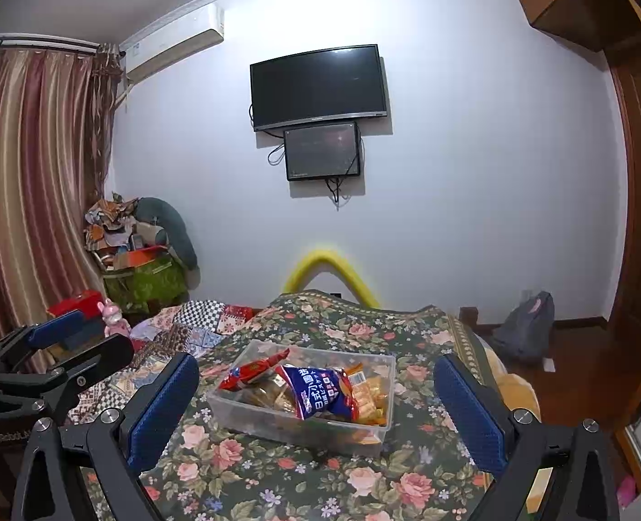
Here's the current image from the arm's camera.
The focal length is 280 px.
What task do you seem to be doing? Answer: handling packaged snacks
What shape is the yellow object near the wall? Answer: It is curved like an arch.
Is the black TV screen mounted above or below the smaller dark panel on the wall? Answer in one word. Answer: Above
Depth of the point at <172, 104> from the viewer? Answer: 60.5 inches.
